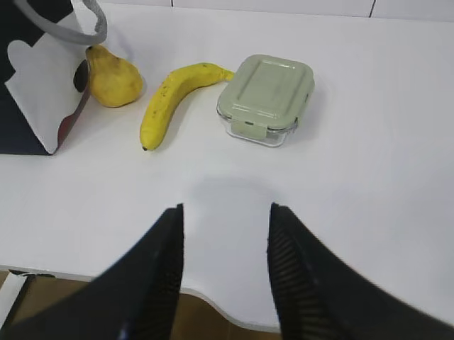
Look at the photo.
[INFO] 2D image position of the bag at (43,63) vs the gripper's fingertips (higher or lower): higher
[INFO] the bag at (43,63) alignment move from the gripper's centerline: 0.203 m to the left; 0.005 m up
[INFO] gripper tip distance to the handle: 0.375 m
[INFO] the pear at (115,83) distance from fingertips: 0.405 m
